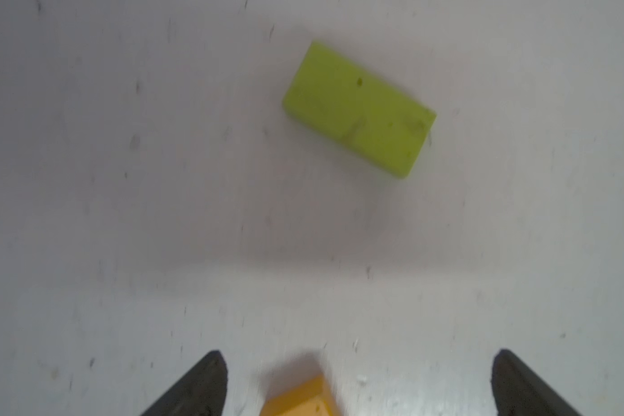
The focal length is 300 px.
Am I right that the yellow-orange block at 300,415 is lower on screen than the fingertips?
yes
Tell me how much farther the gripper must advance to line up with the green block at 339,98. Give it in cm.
6.6 cm
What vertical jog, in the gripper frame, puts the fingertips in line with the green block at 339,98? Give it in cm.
6.2 cm up
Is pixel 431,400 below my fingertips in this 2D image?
yes
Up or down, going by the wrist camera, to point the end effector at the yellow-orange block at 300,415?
down
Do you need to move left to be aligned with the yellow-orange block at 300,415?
yes
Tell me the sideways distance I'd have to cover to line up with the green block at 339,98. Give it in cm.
0.2 cm left
